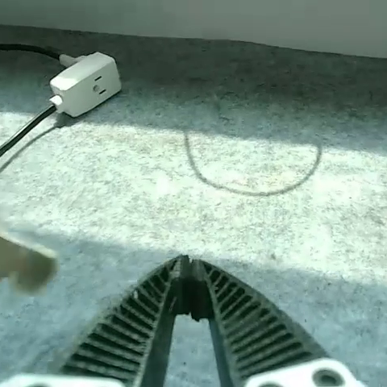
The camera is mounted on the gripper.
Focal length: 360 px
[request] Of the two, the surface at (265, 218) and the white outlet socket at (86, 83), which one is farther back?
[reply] The white outlet socket at (86, 83), I'd say.
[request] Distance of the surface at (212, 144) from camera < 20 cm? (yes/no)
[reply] No.
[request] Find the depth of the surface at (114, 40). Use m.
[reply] It's roughly 0.355 m from the lens.
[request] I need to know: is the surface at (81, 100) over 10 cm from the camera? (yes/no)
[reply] Yes.
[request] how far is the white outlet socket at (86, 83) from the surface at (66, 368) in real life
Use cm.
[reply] Looks like 23.4 cm.
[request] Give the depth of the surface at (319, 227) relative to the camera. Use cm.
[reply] I'd estimate 20.9 cm.
